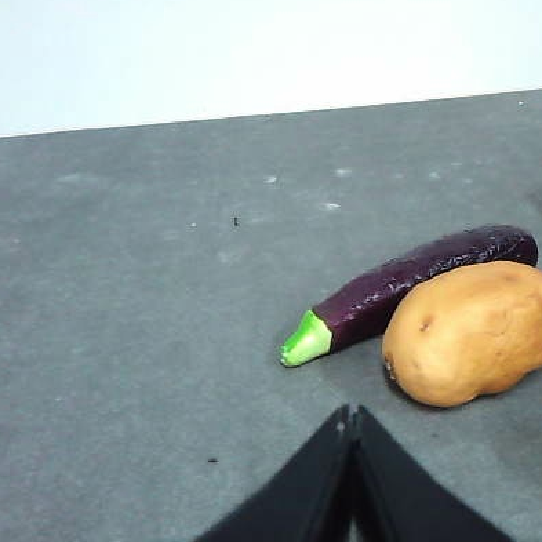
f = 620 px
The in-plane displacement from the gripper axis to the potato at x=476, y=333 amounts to 2.2 inches to the right and 1.5 inches down.
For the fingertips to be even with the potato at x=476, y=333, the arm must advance 5.4 inches.
